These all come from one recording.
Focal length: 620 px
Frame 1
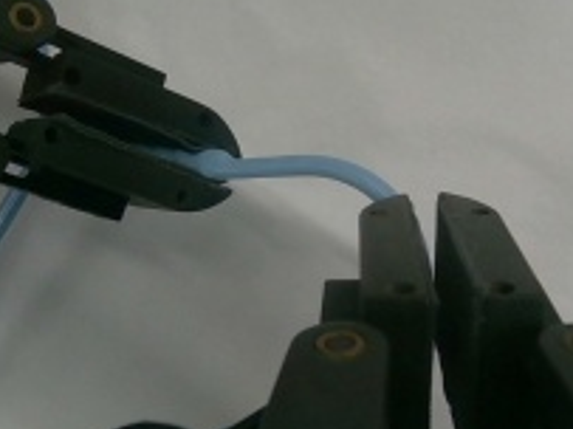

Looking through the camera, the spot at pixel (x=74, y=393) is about 18 cm away.
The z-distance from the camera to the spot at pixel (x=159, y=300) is 18 cm.
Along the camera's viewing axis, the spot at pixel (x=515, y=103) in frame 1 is 16 cm out.
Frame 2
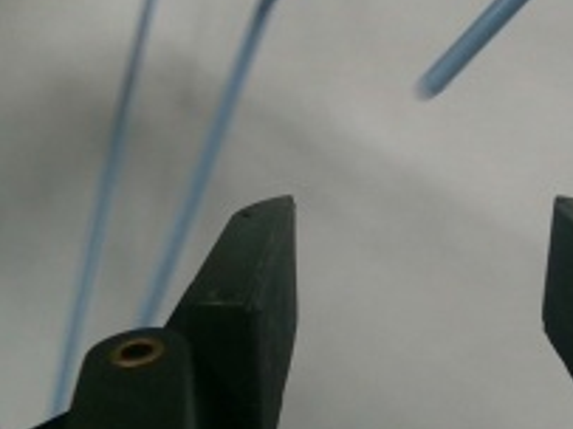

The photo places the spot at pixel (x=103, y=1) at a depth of 33 cm.
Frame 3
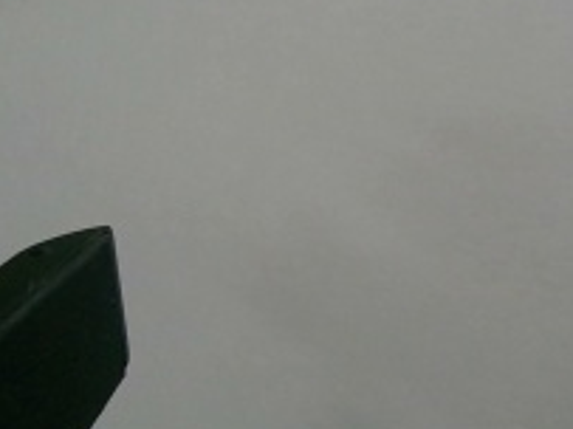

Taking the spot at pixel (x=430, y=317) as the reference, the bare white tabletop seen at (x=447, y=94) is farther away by 5 cm.
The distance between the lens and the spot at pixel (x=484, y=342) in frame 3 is 20 cm.
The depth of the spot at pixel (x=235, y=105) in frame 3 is 29 cm.
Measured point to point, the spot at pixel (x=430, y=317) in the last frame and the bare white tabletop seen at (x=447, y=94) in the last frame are 11 cm apart.
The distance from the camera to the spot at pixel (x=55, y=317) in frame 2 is 28 cm.
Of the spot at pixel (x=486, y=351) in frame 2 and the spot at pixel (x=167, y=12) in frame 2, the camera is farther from the spot at pixel (x=167, y=12) in frame 2.
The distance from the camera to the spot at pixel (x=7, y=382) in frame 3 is 7 cm.
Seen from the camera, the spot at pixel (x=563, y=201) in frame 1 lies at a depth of 16 cm.
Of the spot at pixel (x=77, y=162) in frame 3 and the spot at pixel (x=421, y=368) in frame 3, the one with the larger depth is the spot at pixel (x=77, y=162) in frame 3.
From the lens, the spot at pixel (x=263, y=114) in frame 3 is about 28 cm away.
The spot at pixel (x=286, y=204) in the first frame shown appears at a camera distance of 17 cm.
